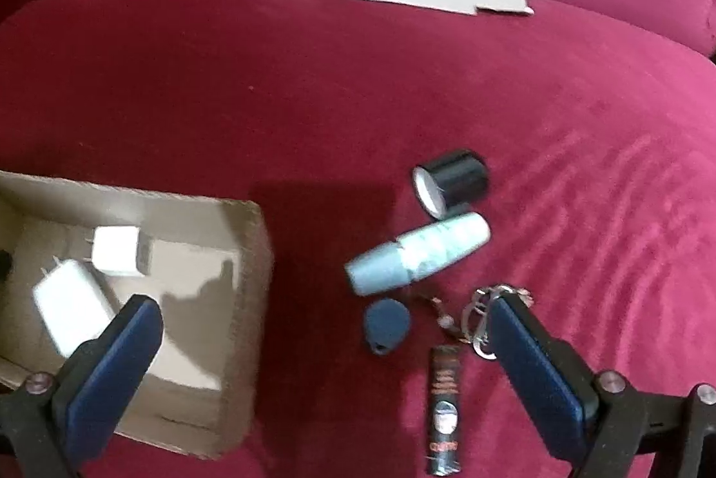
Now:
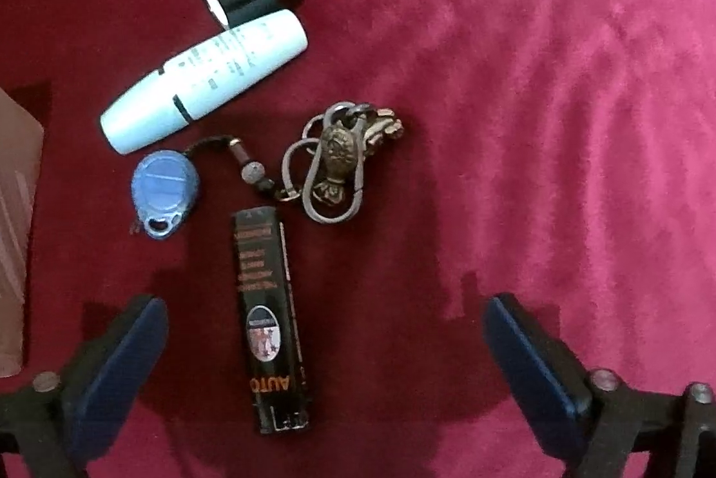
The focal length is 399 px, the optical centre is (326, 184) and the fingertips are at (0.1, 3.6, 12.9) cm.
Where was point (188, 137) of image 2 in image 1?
[406, 292]
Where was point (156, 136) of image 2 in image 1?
[386, 288]
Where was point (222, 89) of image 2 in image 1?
[436, 265]
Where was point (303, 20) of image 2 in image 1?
[486, 220]
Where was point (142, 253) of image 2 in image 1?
[365, 363]
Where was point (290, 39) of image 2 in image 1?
[480, 235]
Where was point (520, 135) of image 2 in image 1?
[590, 306]
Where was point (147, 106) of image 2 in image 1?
[384, 267]
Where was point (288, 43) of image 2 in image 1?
[478, 238]
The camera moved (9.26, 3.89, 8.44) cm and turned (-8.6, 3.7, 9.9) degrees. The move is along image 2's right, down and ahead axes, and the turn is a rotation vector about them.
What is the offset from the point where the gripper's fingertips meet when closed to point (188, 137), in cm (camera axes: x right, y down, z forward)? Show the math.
Match in image 1: (406, 292)
Lens distortion: small
With the camera's turn undone = (406, 292) rotated by (8.6, -3.7, -9.9) degrees = (389, 217)
Disparity in x = 389 - 188 = 201 px
Pixels from centre = 389 - 326 = 63 px
Depth = (focal length · move right - pixels from centre · move ahead) / disparity = (399 · 9.26 - 63 · 8.44) / 201 = (3694.74 - 531.72) / 201 = 3163.02 / 201 = 15.7 cm
Right of the camera ≈ -5.7 cm
Down from the camera ≈ -1.9 cm
Offset = (right, down, depth) - fingertips = (-5.7, -1.9, 15.7) - (0.1, 3.6, 12.9) = (-5.8, -5.5, 2.8) cm
Between the fingers? no
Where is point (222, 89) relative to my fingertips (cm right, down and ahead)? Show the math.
Match in image 1: (436, 265)
Lens distortion: small
With the camera's turn undone = (436, 265) rotated by (8.6, -3.7, -9.9) degrees = (414, 186)
Disparity in x = 414 - 222 = 192 px
Pixels from centre = 414 - 326 = 88 px
Depth = (focal length · move right - pixels from centre · move ahead) / disparity = (399 · 9.26 - 88 · 8.44) / 192 = (3694.74 - 742.72) / 192 = 2952.02 / 192 = 15.4 cm
Right of the camera ≈ -4.2 cm
Down from the camera ≈ -3.8 cm
Offset = (right, down, depth) - fingertips = (-4.2, -3.8, 15.4) - (0.1, 3.6, 12.9) = (-4.3, -7.4, 2.5) cm
Between the fingers? no
